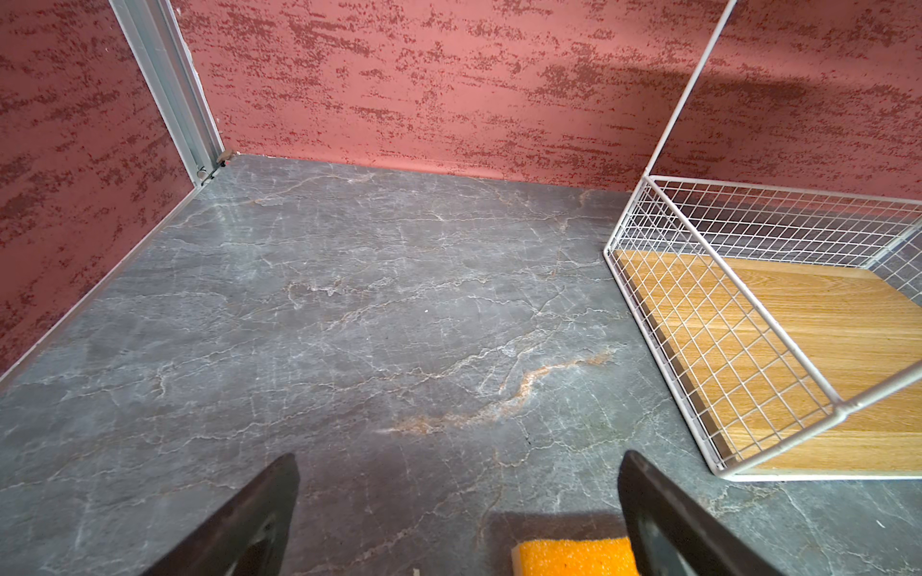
Where do I need to move, side to side and up and down, to be pointing at the orange sponge, in cm? Use signs: + is right and down.
(3.7, 7.5)
So how far away from us is the orange sponge in this picture, in cm?
14.2
